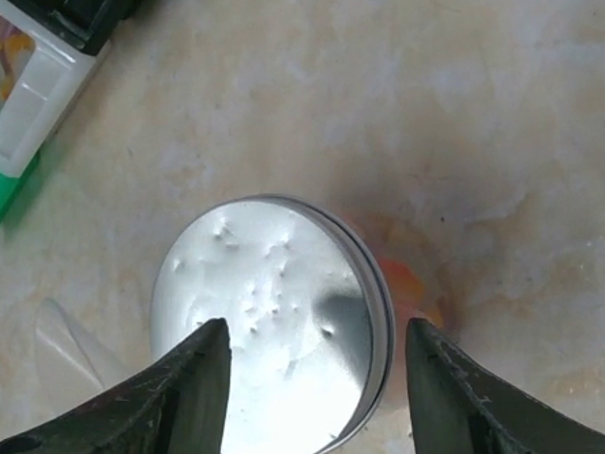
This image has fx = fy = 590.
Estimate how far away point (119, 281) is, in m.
0.366
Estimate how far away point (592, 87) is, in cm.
18.2
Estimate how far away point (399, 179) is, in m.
0.229
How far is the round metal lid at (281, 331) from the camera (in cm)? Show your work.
Actual size: about 8.1 cm
Opposite edges: (202, 215), (351, 434)
Size in pixels = sqrt((351 - 202)^2 + (434 - 215)^2) = 265 px
Depth = focal length * actual size / size in pixels = 590 * 8.1 / 265 = 18.0 cm
